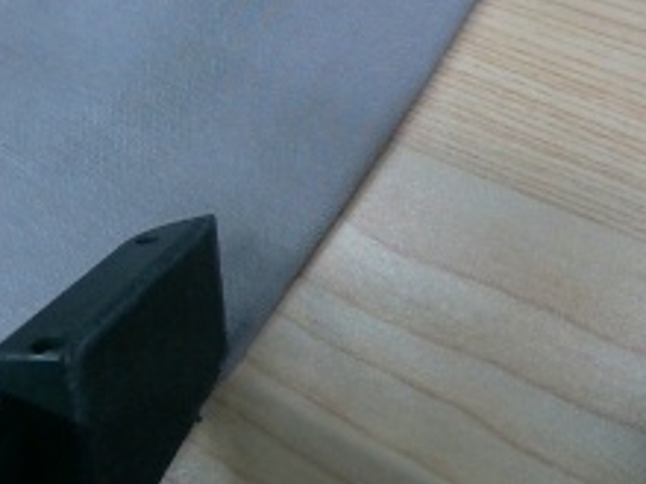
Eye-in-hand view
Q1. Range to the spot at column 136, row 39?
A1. Around 14 cm.

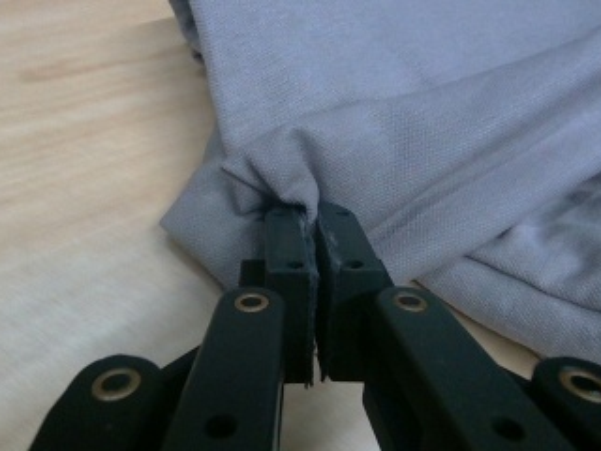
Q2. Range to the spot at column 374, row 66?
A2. Around 13 cm.

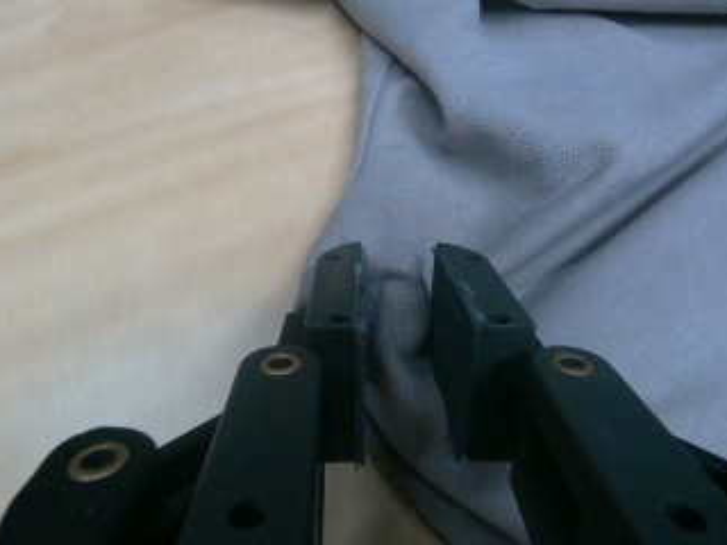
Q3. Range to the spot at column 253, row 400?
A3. Around 6 cm.

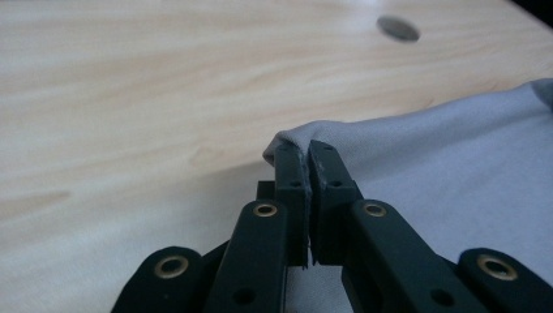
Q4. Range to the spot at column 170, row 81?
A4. Around 21 cm.

